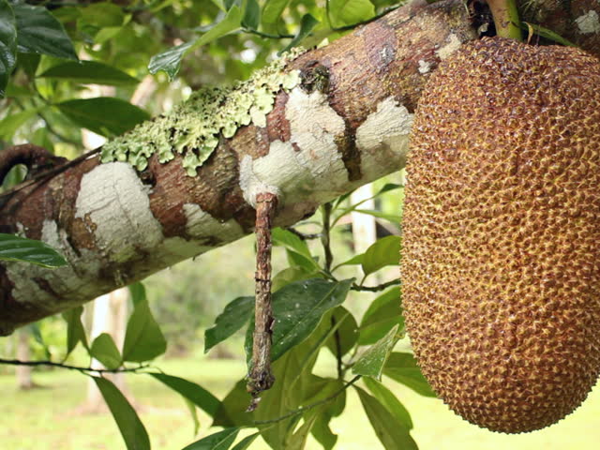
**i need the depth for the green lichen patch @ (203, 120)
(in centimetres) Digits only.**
107.2

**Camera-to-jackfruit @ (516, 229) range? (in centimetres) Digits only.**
84.7

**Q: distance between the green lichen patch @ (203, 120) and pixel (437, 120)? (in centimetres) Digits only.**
28.2

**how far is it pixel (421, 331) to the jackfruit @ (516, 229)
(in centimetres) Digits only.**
11.0

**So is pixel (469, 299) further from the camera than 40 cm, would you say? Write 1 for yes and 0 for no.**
1

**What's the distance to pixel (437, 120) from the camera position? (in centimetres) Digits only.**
89.1

